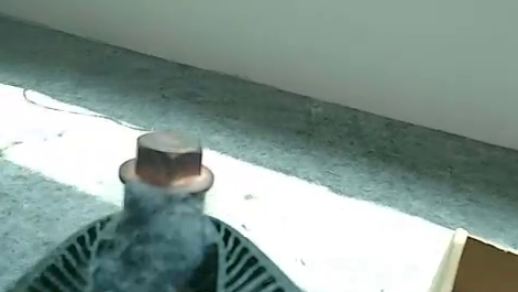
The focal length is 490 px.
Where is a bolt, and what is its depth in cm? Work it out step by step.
Location: (167, 163)
Opposite edges: (164, 188), (174, 132)
Apparent size = sqrt((174 - 164)^2 + (188 - 132)^2) = 57 px
Actual size: about 1.3 cm
Distance = focal length * actual size / apparent size = 490 * 1.3 / 57 = 11.2 cm
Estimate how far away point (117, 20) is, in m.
0.546
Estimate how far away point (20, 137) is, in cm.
39.0
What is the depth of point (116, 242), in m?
0.111
